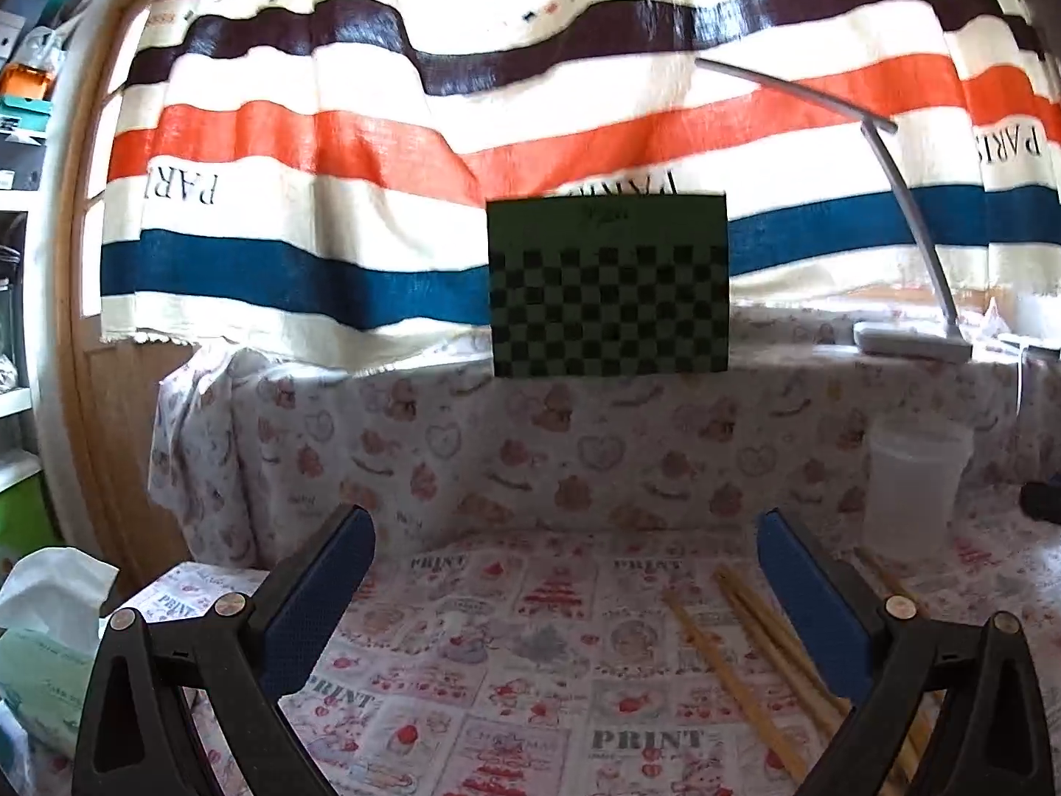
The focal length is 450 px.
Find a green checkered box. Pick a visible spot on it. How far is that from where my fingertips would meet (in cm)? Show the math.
Where the fingertips would meet: pixel (561, 495), depth ≈ 13.1 cm
Green checkered box: pixel (610, 287), depth ≈ 30.8 cm
Ahead = object depth − fingertip depth = 30.8 − 13.1 = 17.7 cm
Right of the fingertips ≈ 3.3 cm
Down from the fingertips ≈ -9.7 cm
Straight-line distance = √(ahead² + right² + down²) = √(17.7² + 3.3² + (-9.7)²) = 20.5 cm
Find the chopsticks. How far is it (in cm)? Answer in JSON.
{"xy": [778, 656], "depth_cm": 20.0}
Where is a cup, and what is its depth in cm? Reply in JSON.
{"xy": [916, 482], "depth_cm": 24.8}
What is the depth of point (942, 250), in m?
0.319
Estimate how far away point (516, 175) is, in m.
0.370
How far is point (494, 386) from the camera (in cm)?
35.0
